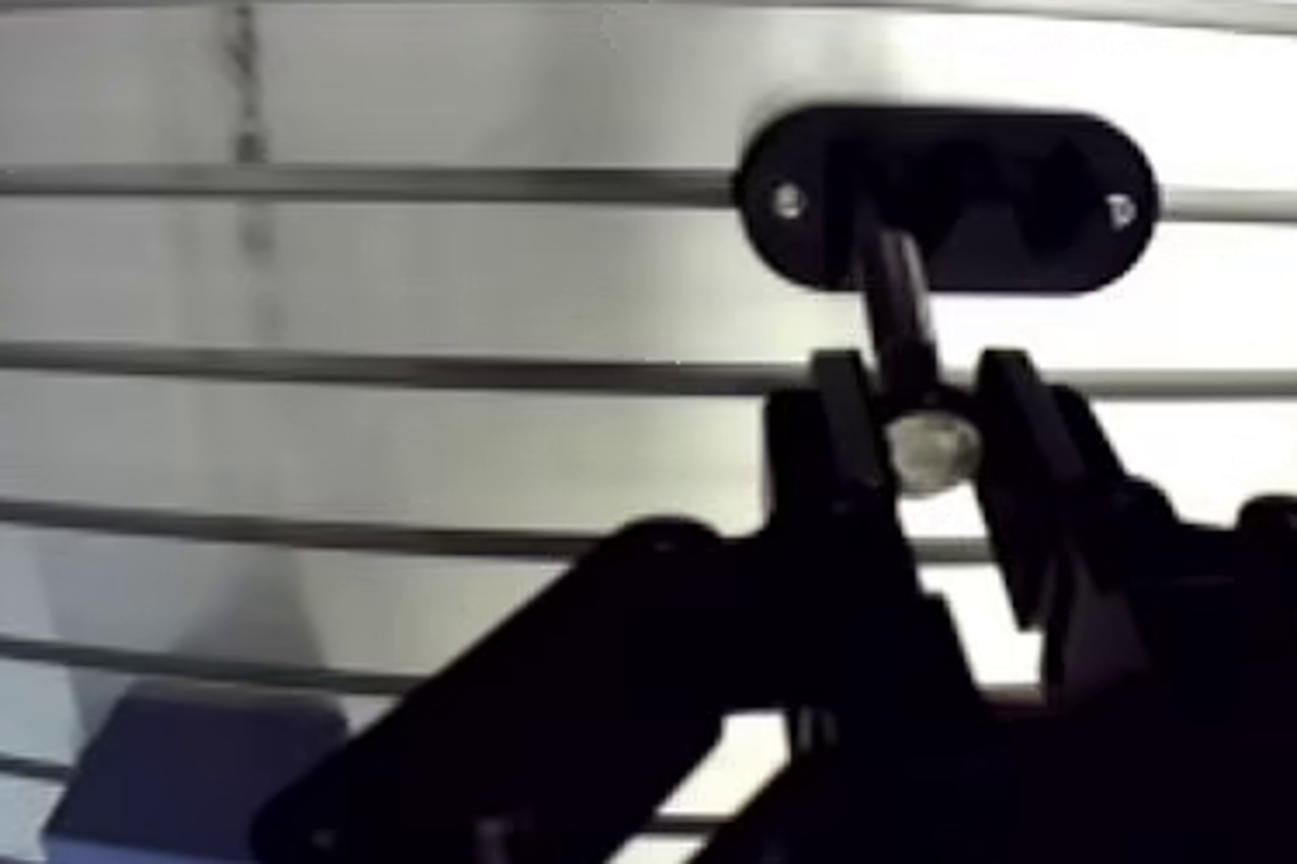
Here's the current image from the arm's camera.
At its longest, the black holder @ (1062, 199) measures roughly 10.5 centimeters.
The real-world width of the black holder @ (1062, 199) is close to 4.3 centimeters.
